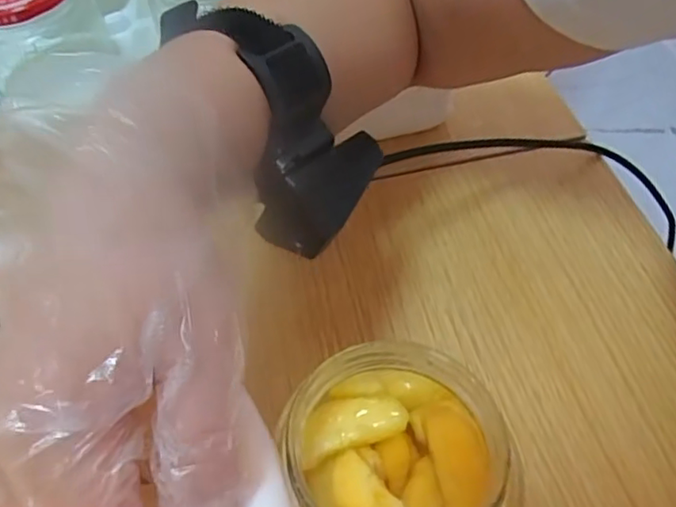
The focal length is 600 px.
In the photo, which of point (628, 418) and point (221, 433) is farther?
point (628, 418)

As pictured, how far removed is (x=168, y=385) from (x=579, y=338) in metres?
0.246

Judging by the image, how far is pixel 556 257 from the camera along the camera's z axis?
0.362 m

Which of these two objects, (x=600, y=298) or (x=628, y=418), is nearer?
(x=628, y=418)

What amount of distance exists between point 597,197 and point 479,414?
0.793 ft

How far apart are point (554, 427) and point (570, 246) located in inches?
4.41

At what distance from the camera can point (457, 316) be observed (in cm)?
34.2

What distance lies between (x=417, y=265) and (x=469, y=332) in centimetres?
5.3

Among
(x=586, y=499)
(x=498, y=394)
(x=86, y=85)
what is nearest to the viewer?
(x=586, y=499)

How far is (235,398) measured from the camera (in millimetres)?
165

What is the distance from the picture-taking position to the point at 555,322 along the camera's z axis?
1.110ft

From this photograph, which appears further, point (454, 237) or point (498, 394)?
point (454, 237)

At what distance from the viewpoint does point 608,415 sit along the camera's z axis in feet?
1.009

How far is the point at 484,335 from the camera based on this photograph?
33.5 centimetres

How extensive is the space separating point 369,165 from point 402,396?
10.7 centimetres

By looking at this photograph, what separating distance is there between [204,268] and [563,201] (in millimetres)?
288

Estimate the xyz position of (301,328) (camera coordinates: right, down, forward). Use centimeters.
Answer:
(-2.2, 4.2, 34.2)

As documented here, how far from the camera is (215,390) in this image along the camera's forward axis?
0.162 m

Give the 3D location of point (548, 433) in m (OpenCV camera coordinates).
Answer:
(0.098, 0.085, 0.301)

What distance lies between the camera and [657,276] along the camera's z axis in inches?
13.85

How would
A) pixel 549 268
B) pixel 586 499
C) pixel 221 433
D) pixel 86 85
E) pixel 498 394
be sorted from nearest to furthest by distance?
pixel 221 433, pixel 586 499, pixel 498 394, pixel 549 268, pixel 86 85

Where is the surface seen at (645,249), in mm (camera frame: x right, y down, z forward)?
(174, -4, 363)

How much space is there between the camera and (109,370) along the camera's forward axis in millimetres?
150
